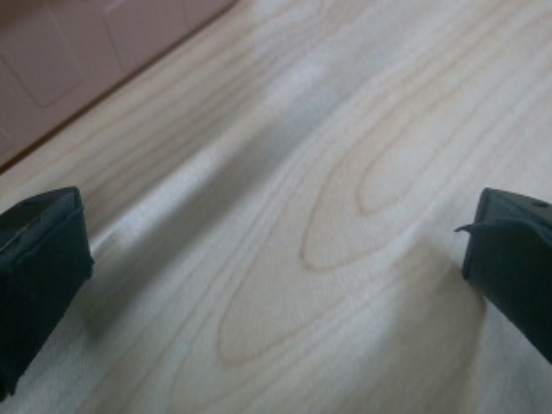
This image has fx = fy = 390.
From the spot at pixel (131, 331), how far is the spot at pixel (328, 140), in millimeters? Best guess: 73 millimeters.
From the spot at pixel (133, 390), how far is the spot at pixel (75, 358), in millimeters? Best guess: 16 millimeters.
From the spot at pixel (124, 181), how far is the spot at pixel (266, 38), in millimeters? Best guess: 65 millimeters.
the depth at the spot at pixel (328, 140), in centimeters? Close to 11.1 centimeters.
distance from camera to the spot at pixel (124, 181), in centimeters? 10.2 centimeters, roughly.
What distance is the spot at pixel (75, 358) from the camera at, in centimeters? Approximately 8.4 centimeters.
